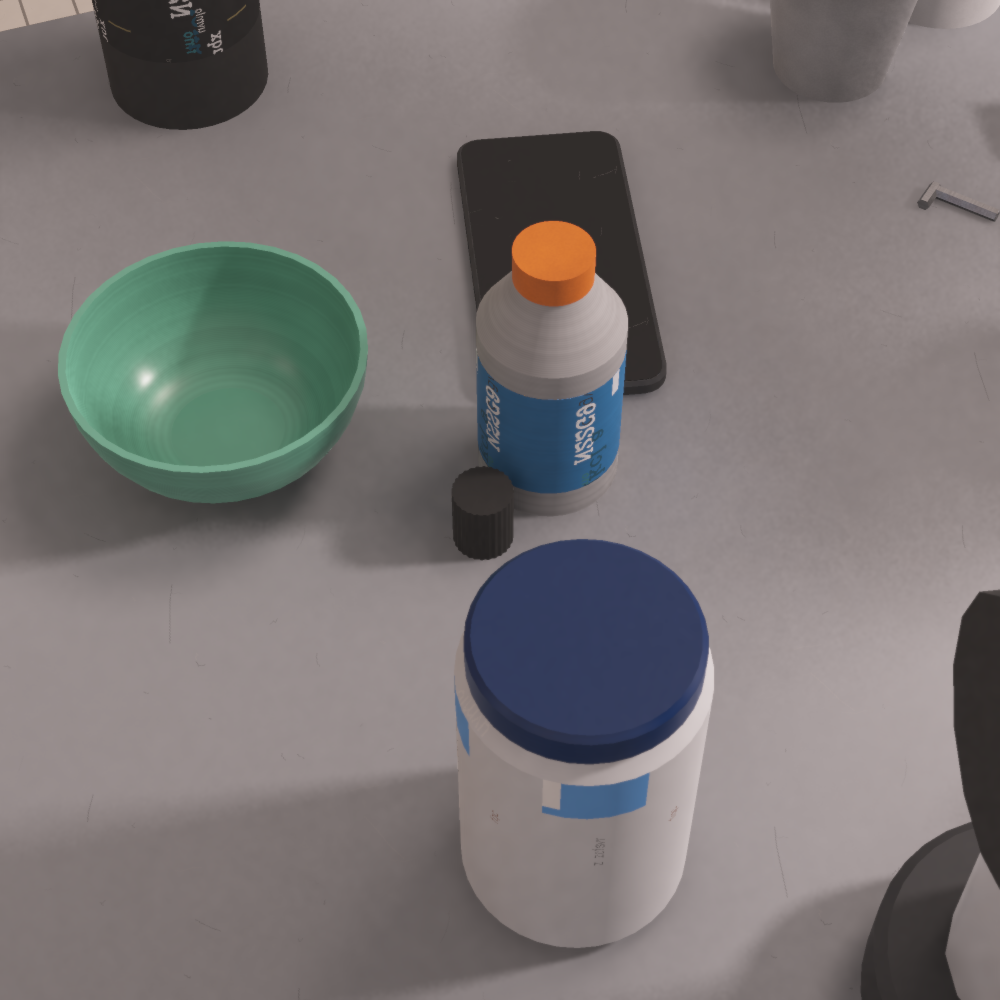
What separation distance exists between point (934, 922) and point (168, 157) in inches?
19.56

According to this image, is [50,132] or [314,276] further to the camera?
[50,132]

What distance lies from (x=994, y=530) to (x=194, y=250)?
13.39 inches

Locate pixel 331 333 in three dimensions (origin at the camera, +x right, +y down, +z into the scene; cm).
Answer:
(-6.9, -6.8, 77.5)

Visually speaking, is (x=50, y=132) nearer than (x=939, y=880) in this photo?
No

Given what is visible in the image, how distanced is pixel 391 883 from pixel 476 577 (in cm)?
13.3

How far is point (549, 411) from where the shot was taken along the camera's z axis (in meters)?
0.70

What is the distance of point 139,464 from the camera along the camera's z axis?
2.318ft

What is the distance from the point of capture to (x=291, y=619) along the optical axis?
28.61 inches

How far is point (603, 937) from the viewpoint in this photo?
2.084 feet

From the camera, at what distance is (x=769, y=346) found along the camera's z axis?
31.94 inches

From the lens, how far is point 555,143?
876 millimetres

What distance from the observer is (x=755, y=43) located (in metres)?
0.93

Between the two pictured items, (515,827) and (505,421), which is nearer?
(515,827)

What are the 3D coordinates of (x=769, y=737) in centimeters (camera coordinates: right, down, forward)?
(9.9, 8.7, 69.5)

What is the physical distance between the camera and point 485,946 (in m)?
0.65

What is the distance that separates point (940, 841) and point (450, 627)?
200 mm
